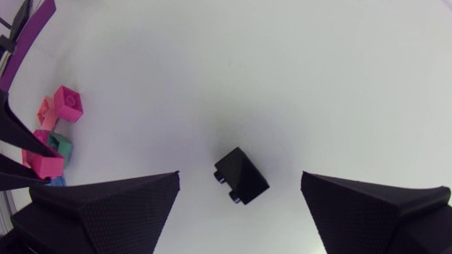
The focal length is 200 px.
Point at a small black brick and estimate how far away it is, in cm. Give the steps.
Position in the image: (240, 177)
Edges: (224, 157), (255, 198)
Apparent size = √((255 − 224)² + (198 − 157)²) = 51 px
Real size ≈ 3.1 cm
Depth = focal length × real size / apparent size = 200 × 3.1 / 51 = 12.2 cm
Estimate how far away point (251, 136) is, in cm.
15.2
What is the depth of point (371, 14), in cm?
16.9
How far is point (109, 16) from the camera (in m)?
0.202
